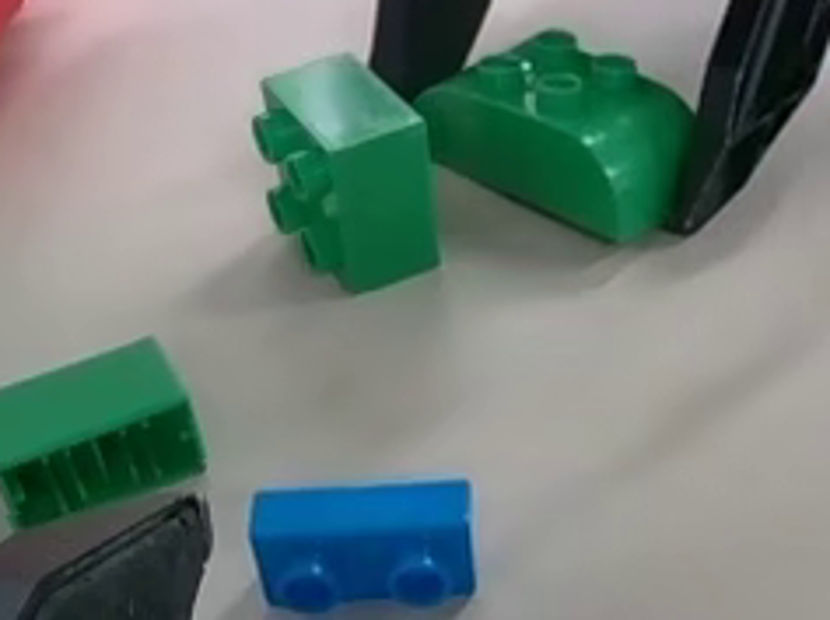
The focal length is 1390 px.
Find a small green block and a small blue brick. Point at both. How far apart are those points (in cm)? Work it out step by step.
Small green block: at (572, 134), depth ~ 26.5 cm
Small blue brick: at (348, 544), depth ~ 20.5 cm
Difference across the image ~ 8.2 cm
Depth difference = 26.5 - 20.5 = 6.0 cm
Distance = sqrt(difference across the image**2 + depth difference**2) = sqrt(8.2**2 + 6.0**2) = 10.2 cm
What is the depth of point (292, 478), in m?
0.233
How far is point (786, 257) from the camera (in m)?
0.272
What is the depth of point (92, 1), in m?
0.362
